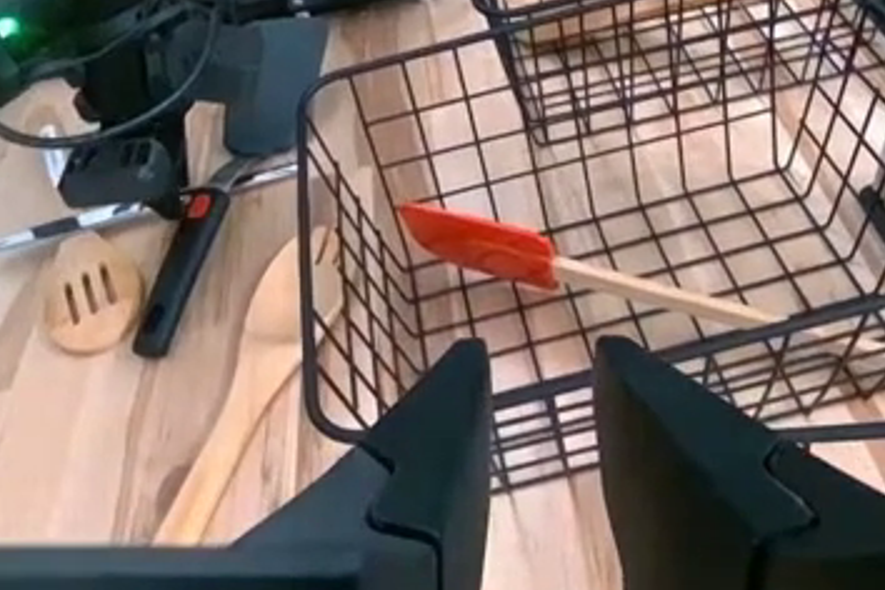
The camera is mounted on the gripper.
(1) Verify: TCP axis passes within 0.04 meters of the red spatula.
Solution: No
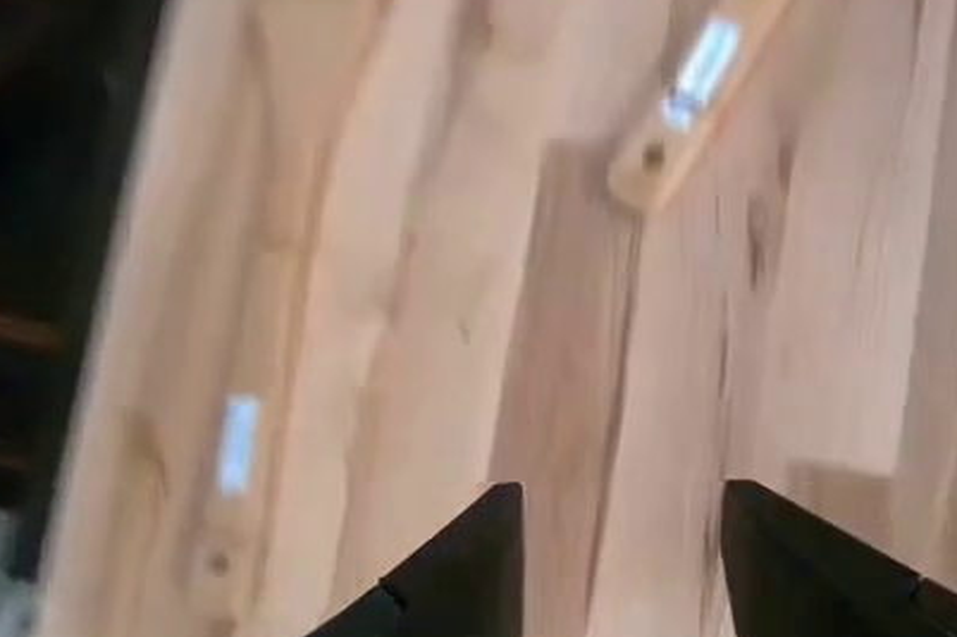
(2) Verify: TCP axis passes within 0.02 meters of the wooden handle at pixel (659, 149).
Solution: No
